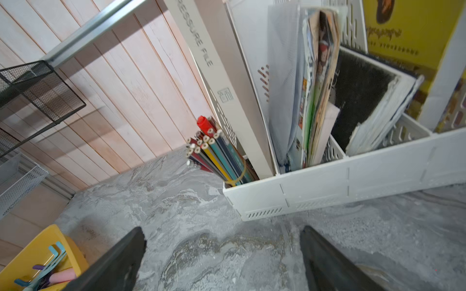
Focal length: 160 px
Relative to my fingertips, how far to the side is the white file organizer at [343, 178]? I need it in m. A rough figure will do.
0.15 m right to line up with the white file organizer at [343, 178].
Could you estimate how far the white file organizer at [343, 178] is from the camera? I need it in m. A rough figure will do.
The camera is 0.21 m from the white file organizer at [343, 178].
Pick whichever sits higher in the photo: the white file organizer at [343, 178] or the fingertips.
The white file organizer at [343, 178] is higher in the photo.
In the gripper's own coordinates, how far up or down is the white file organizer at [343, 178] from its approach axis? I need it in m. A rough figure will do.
The up/down offset of the white file organizer at [343, 178] from the tool axis, in the gripper's frame, is 0.04 m down.
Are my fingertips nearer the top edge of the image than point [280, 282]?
Yes.
